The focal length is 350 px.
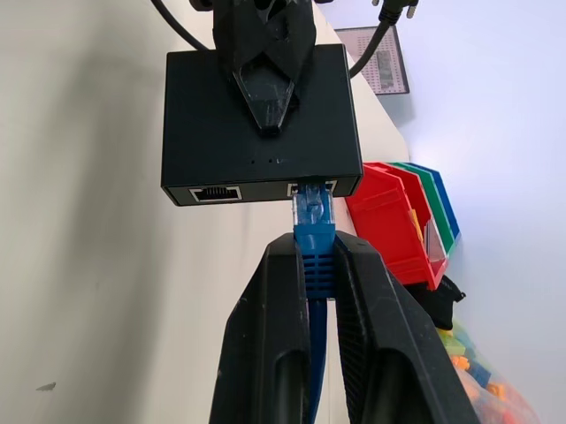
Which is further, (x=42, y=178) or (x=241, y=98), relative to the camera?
(x=42, y=178)

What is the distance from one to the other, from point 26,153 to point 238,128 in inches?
4.97

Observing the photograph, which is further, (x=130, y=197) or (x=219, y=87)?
(x=130, y=197)

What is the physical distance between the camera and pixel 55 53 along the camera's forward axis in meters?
0.197

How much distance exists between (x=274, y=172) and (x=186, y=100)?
0.038 m

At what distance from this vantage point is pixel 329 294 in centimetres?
8.7

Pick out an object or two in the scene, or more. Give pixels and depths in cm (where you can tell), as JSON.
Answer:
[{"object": "Ethernet cable", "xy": [314, 244]}, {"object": "small box", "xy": [260, 133], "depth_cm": 10.7}]

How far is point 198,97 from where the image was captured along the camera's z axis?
4.38 inches

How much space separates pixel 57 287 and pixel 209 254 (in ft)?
0.343

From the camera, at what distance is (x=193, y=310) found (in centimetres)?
22.5

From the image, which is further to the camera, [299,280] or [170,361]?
[170,361]

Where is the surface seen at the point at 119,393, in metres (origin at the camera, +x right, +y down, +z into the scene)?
(-0.079, 0.091, 0.172)

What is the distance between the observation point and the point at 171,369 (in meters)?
0.199

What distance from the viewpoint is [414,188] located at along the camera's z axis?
54.4 centimetres

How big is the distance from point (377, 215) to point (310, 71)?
1.287 ft

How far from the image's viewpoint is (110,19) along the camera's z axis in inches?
9.43

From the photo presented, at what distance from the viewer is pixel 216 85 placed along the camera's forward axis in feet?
0.367

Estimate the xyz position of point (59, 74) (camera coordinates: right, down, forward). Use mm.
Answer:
(-124, -78, 196)
